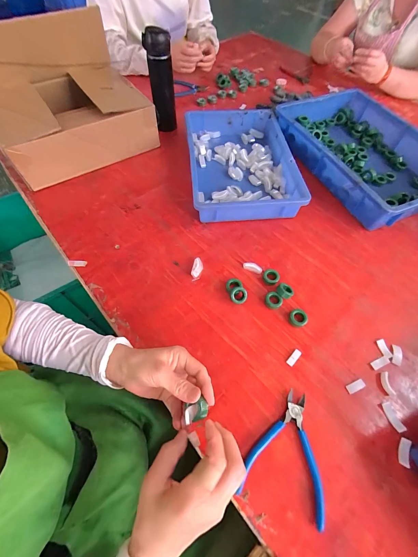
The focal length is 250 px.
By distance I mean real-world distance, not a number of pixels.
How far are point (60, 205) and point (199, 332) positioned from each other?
43.9 cm

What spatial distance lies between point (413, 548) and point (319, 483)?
0.378 feet

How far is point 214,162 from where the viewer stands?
66.4 cm

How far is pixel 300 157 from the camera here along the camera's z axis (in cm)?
61.4

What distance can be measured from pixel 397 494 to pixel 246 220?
1.627ft

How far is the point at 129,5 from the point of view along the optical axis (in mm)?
756

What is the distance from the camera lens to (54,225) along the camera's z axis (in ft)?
1.758

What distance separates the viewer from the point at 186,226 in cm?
54.1

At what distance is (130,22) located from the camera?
0.803 m

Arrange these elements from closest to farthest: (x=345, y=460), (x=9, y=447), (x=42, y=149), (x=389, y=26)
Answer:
1. (x=9, y=447)
2. (x=345, y=460)
3. (x=42, y=149)
4. (x=389, y=26)

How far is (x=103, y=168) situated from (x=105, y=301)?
380 millimetres

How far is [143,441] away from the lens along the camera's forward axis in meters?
0.422

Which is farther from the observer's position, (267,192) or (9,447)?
(267,192)

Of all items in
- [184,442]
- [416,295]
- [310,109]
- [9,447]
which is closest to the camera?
[9,447]

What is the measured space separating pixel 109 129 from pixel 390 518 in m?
0.838

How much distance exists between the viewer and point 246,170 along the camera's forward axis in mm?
646

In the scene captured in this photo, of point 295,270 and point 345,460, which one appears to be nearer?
point 345,460

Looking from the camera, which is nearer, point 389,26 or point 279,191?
point 279,191

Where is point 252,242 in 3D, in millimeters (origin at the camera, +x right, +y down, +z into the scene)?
(91, -76, 521)

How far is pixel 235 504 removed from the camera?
32.0 centimetres

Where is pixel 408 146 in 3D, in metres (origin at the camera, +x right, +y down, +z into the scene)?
(0.520, -0.344, 0.653)

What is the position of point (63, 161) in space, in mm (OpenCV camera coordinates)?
(-343, -275, 588)

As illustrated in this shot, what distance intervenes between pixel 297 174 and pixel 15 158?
1.996ft
